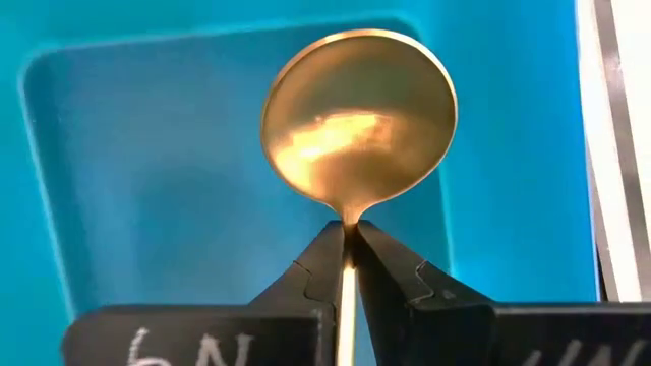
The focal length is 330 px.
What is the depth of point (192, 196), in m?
0.143
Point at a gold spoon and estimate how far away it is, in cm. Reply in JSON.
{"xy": [360, 111], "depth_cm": 10.7}
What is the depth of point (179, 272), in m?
0.143
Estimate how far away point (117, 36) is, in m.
0.132
